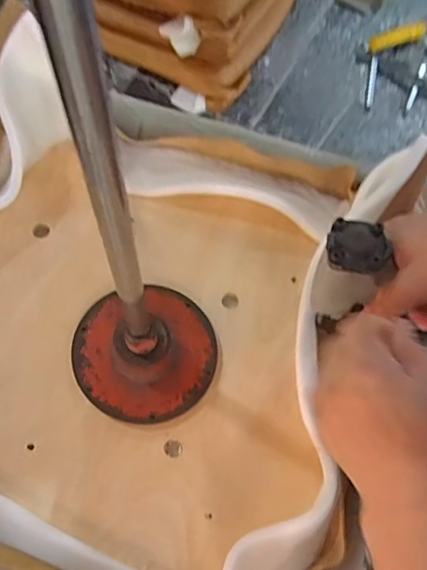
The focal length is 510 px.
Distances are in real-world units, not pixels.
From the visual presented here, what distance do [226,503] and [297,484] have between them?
0.073 meters

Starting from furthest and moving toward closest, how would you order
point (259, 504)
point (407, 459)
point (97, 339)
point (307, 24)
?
1. point (307, 24)
2. point (97, 339)
3. point (259, 504)
4. point (407, 459)

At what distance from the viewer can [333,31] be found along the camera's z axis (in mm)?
1202

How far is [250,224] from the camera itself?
60.8 centimetres

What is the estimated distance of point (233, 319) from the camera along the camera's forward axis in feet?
1.805

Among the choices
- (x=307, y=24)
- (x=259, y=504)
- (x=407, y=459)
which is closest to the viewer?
(x=407, y=459)

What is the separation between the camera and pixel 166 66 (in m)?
1.094

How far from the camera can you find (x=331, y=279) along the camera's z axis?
468 millimetres

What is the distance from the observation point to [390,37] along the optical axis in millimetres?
1171

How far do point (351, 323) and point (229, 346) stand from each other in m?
0.185

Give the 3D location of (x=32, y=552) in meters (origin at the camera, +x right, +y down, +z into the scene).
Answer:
(-0.176, 0.257, 0.437)

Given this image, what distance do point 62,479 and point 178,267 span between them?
253 mm

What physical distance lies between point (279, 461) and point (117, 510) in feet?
0.553

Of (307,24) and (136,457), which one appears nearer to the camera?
(136,457)

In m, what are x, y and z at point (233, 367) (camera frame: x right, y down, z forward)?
(0.021, 0.091, 0.525)

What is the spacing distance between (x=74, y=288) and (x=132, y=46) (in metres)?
0.712

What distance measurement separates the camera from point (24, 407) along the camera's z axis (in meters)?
0.496

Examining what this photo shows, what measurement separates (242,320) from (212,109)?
63.6 cm

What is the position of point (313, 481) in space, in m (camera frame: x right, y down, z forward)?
(0.098, 0.192, 0.463)

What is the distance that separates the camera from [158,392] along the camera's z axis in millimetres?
500

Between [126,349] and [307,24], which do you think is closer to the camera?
[126,349]

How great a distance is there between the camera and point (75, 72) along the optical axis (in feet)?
0.691

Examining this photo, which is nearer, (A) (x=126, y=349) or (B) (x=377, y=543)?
(B) (x=377, y=543)
